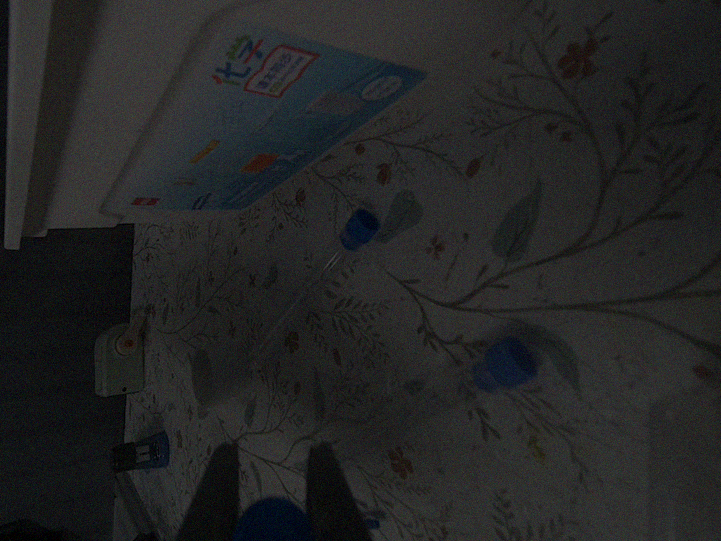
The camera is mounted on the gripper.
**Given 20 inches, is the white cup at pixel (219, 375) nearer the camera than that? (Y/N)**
Y

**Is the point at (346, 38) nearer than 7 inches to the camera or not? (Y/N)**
Y

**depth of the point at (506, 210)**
approx. 7 inches

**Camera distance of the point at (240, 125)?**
approx. 7 inches

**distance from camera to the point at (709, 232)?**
approx. 6 inches

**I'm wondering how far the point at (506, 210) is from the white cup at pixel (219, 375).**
approx. 9 inches

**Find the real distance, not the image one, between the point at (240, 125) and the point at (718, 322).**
approx. 7 inches

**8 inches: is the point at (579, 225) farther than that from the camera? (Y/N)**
N

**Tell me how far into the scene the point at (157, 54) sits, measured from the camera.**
approx. 5 inches

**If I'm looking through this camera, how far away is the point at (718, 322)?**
approx. 6 inches

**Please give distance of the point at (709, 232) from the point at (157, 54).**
approx. 7 inches

